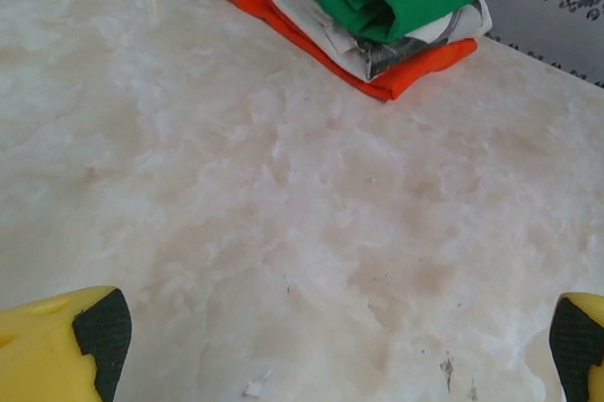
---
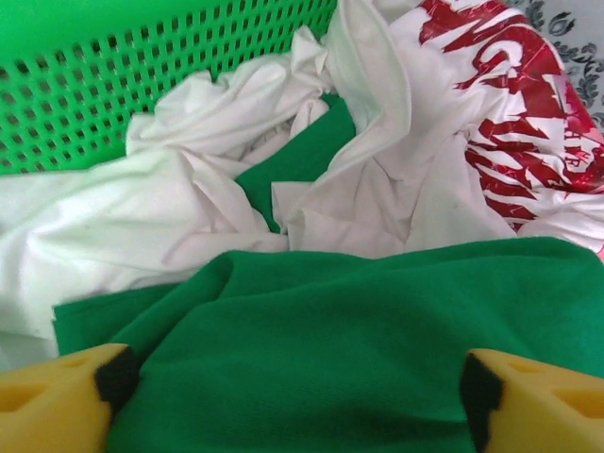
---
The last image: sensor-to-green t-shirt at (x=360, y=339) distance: 100 millimeters
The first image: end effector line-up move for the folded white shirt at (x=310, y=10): 26 millimeters to the left, then 13 millimeters up
